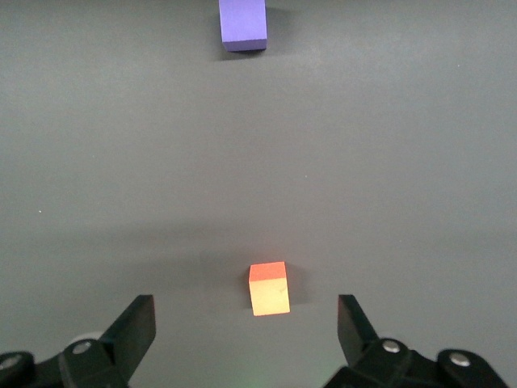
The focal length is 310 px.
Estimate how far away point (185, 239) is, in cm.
55.2
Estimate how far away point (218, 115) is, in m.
0.50
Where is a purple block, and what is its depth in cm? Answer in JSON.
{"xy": [243, 16], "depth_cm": 42.1}
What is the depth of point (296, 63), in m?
0.48
